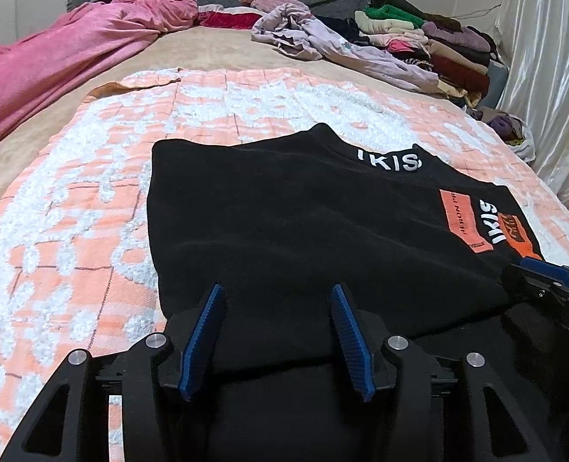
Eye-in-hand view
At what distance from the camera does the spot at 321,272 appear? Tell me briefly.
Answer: The distance from the camera to the spot at 321,272 is 5.3 in.
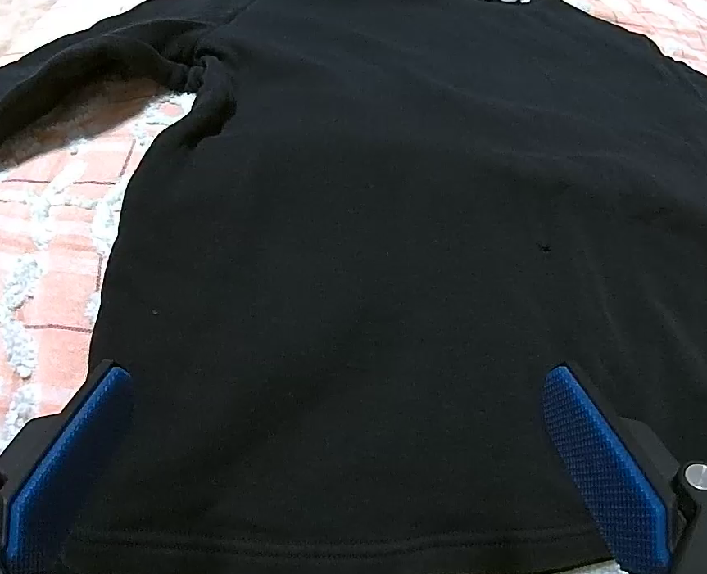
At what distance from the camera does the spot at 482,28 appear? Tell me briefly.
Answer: The distance from the camera to the spot at 482,28 is 13.6 in.
